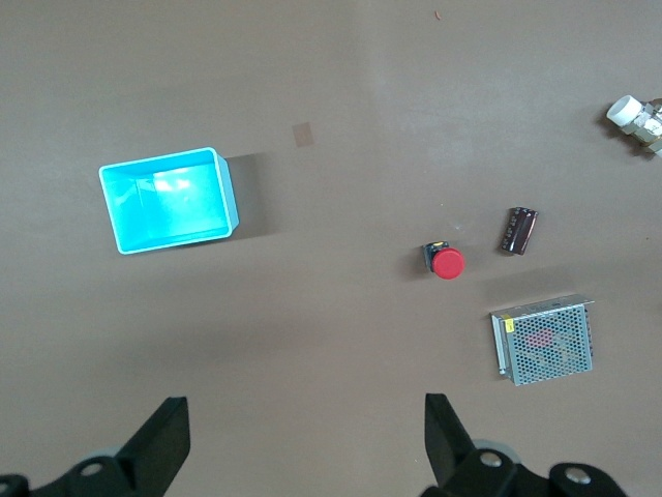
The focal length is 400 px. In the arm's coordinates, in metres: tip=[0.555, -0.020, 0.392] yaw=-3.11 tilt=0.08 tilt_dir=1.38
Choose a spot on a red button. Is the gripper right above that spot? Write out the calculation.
Red button: pixel (449, 259)
Spot straight below the gripper: (331, 251)
Gap right in the picture ≈ 0.144 m
Gap up in the picture ≈ -0.002 m
Picture right, in the arm's axes = (cos(yaw), sin(yaw)) = (cos(-3.11), sin(-3.11)) = (-1.000, -0.032)
Picture up, in the arm's axes = (-sin(yaw), cos(yaw)) = (0.032, -1.000)
Move = gap right × picture right + gap up × picture up = 0.144 × (-1.000, -0.032) + (-0.002) × (0.032, -1.000) = (-0.144, -0.003) m
Target = tip + move = (0.555, -0.020) + (-0.144, -0.003) = (0.411, -0.023) m
Length of the move = √((-0.144)² + (-0.003)²) = 0.144 m
Lined up (within 0.02 m)? 0.144 ≥ 0.02, so no
